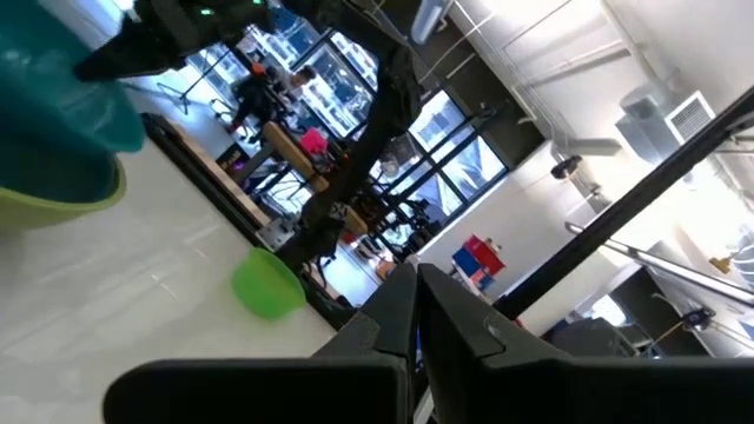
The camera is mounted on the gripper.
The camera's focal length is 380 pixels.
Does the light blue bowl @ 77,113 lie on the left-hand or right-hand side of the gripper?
left

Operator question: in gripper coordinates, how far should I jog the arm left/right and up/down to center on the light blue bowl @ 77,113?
11.5 in to the left, 1.0 in up

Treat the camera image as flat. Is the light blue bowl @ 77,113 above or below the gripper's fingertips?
above

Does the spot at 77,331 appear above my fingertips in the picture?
no

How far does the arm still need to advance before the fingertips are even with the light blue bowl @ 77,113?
about 10.3 in

